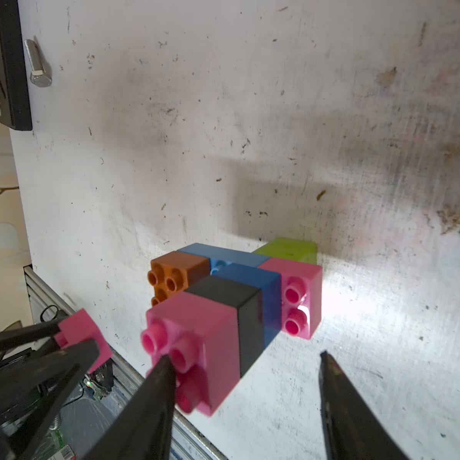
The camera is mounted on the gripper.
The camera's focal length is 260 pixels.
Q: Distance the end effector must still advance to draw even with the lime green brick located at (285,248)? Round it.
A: 0.09 m
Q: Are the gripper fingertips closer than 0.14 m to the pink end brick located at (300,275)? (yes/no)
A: Yes
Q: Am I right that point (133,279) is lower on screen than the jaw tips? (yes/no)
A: No
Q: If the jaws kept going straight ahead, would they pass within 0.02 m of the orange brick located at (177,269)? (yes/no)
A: No
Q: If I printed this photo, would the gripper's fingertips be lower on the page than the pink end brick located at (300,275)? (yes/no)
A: Yes
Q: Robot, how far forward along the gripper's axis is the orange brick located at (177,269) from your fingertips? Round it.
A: 0.07 m
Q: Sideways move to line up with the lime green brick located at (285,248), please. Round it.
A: Right 0.02 m
